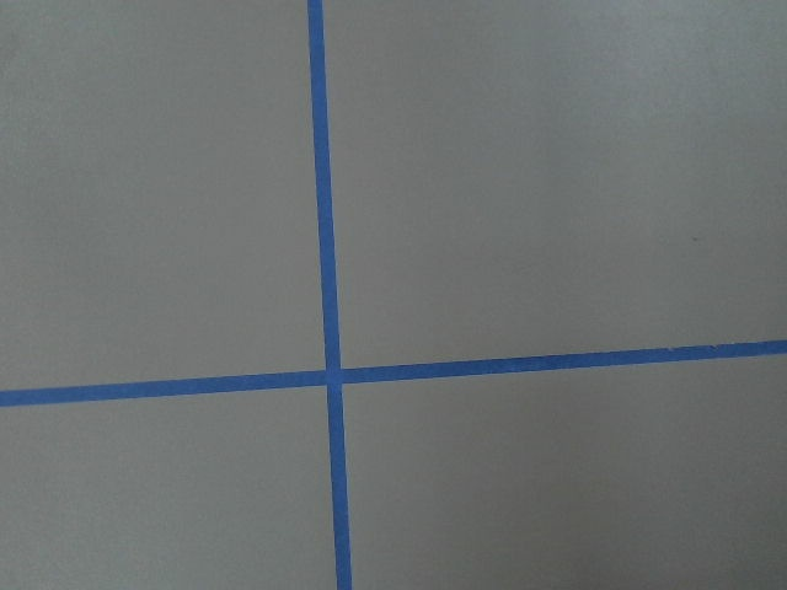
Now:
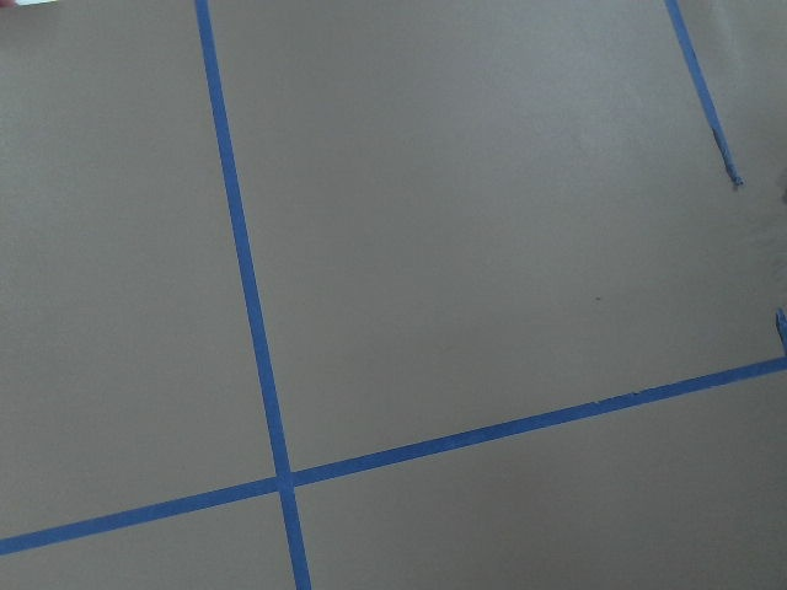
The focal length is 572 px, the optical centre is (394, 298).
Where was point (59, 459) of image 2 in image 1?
[102, 316]
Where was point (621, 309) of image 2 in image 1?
[717, 254]
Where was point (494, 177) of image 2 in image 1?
[611, 83]
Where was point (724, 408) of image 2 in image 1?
out of view
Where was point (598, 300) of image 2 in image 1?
[695, 241]
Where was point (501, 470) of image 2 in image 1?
[556, 401]
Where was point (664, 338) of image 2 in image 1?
[755, 294]
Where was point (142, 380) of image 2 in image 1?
[195, 248]
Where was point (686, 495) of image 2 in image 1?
[739, 457]
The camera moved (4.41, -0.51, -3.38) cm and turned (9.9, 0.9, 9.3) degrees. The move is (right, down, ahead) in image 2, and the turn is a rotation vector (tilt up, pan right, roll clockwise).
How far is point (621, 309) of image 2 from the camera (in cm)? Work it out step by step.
In image 1: (717, 254)
Lens distortion: small
Without the rotation = (717, 254) rotated by (-9.9, -0.9, -9.3) degrees = (700, 302)
Shift in x = 700 - 621 = 79 px
Pixels from centre = 700 - 394 = 306 px
Depth = (focal length * move right - pixels from centre * move ahead) / shift = (572 * 4.41 - 306 * (-3.38)) / 79 = (2522.52 - (-1034.28)) / 79 = 3556.8 / 79 = 45.0 cm
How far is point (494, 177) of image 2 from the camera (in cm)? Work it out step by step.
In image 1: (611, 83)
Lens distortion: small
Without the rotation = (611, 83) rotated by (-9.9, -0.9, -9.3) degrees = (562, 161)
Shift in x = 562 - 494 = 68 px
Pixels from centre = 562 - 394 = 168 px
Depth = (focal length * move right - pixels from centre * move ahead) / shift = (572 * 4.41 - 168 * (-3.38)) / 68 = (2522.52 - (-567.84)) / 68 = 3090.36 / 68 = 45.4 cm
